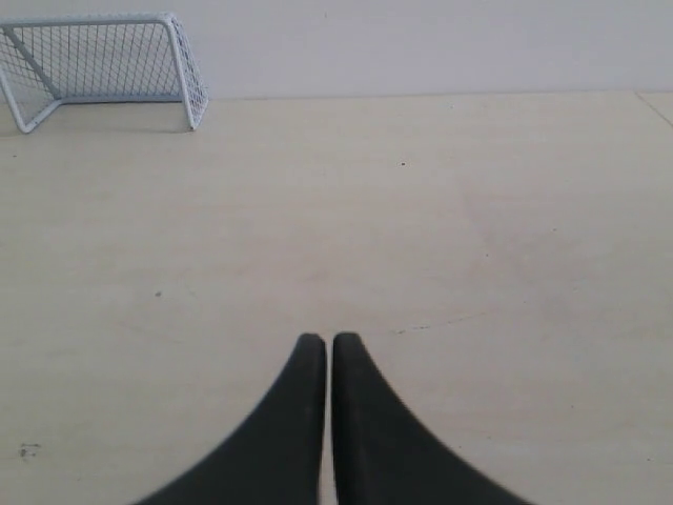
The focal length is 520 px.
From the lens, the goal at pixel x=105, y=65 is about 630 millimeters away.
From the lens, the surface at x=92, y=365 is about 331 millimeters away.
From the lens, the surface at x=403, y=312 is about 359 millimeters away.
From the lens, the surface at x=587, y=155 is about 529 millimeters away.
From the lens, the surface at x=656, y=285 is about 374 millimeters away.
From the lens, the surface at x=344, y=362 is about 100 millimeters away.
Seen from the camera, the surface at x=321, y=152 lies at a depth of 550 millimeters.
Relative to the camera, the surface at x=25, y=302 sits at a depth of 378 millimeters.
